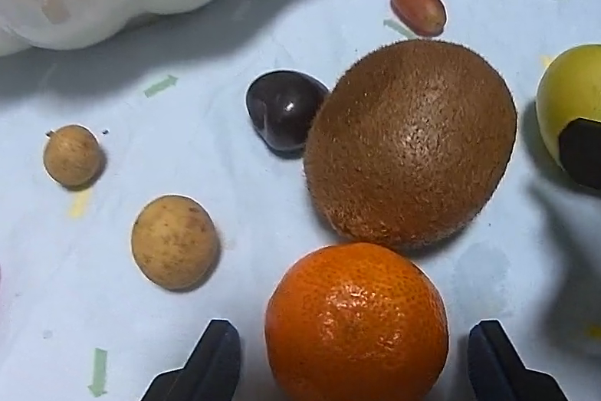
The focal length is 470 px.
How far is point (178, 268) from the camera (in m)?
0.12
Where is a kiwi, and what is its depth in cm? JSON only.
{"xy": [412, 139], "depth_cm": 11.0}
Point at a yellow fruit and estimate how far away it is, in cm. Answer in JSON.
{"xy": [599, 83], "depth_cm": 12.6}
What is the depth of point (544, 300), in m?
0.13
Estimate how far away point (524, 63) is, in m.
0.18
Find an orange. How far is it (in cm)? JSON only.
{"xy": [356, 329], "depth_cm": 9.8}
